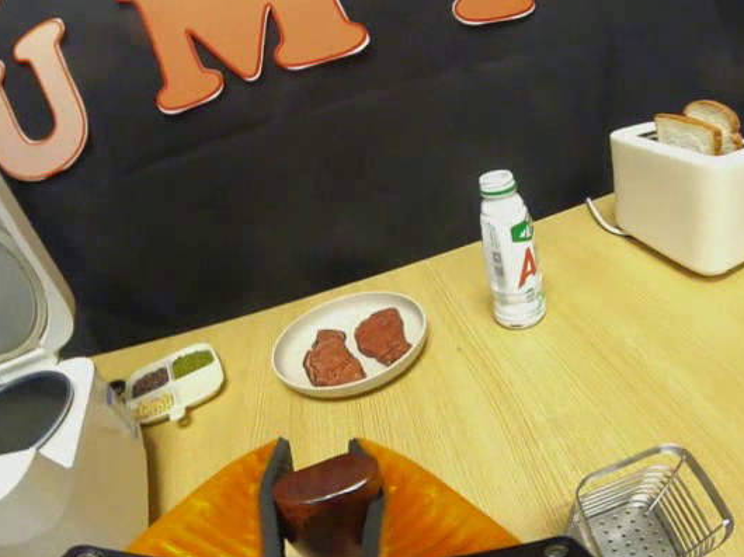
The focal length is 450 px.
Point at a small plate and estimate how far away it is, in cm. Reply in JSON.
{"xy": [339, 314], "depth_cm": 61.8}
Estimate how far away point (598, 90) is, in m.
0.660
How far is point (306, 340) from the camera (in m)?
0.587
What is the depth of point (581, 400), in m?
0.319
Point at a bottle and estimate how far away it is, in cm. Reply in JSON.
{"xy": [513, 265], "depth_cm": 42.6}
